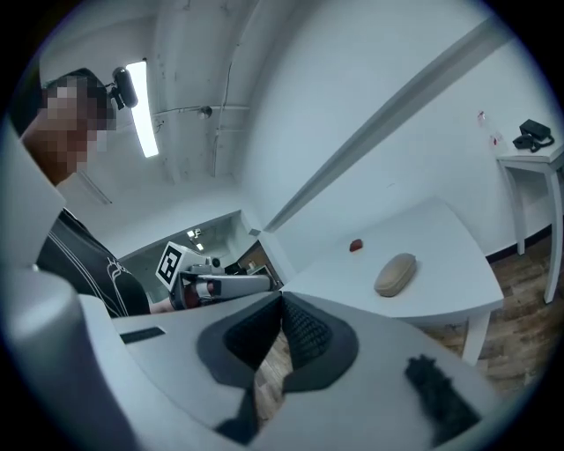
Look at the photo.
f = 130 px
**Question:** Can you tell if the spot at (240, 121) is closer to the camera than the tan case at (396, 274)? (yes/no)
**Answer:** no

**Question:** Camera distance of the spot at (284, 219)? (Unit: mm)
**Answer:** about 2007 mm

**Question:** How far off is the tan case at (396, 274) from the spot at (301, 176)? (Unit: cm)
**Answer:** about 120.0 cm

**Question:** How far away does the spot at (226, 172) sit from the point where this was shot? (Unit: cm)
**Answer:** about 247.1 cm

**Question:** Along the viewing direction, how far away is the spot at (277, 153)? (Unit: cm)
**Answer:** about 141.9 cm

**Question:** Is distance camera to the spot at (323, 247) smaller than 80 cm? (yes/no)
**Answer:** no

